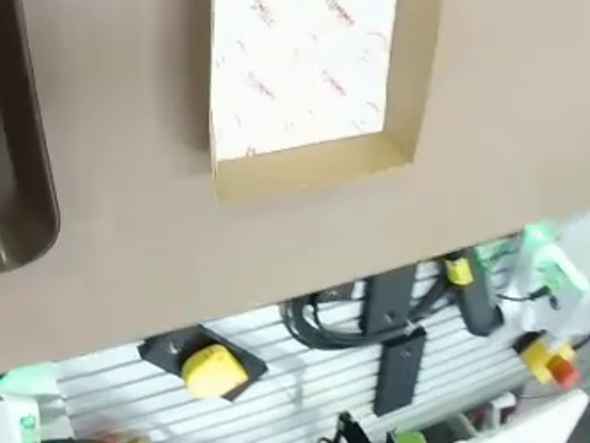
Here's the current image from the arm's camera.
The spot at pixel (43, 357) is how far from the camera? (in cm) 39.0
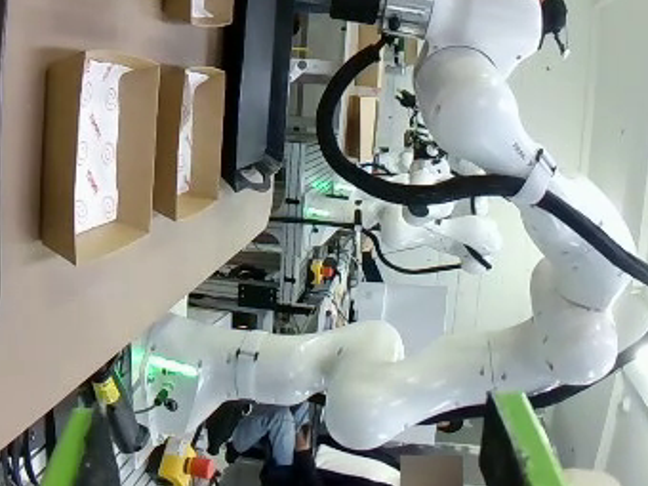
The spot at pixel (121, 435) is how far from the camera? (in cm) 90.7
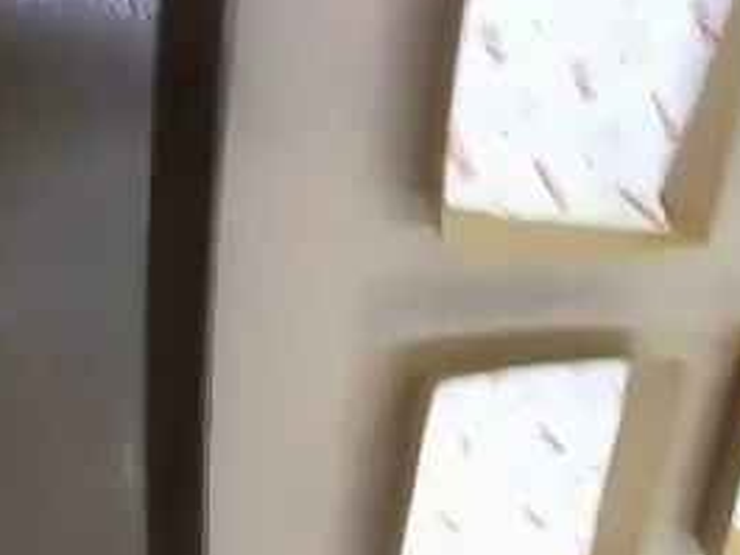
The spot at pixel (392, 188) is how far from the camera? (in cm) 37.8
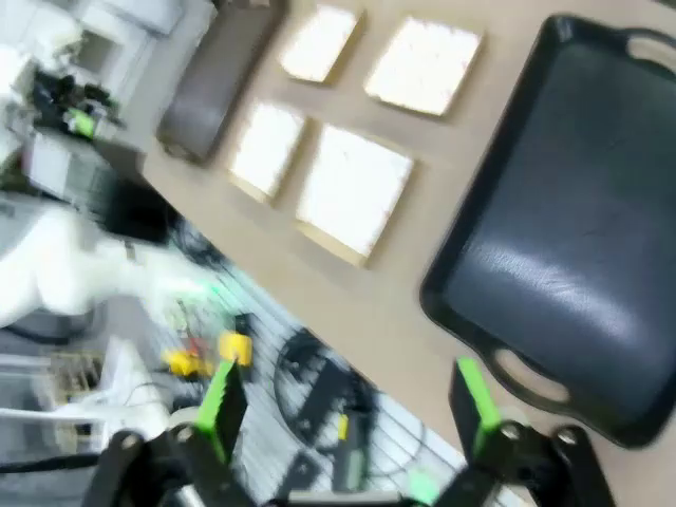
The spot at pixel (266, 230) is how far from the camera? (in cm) 57.9
